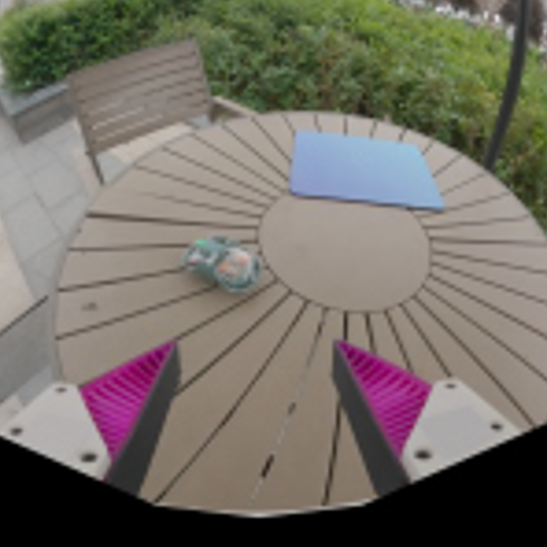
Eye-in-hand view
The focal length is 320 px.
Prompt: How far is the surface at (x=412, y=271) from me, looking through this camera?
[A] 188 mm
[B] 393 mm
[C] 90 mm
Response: B

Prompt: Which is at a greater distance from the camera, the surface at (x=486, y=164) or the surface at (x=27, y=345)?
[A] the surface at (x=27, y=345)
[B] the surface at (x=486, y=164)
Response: A

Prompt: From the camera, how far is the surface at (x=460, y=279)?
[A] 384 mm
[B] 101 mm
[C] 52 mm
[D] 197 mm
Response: A

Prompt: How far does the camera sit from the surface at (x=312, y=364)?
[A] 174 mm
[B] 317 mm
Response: B

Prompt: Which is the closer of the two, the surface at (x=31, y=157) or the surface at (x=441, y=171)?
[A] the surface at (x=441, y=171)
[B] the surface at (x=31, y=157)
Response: A

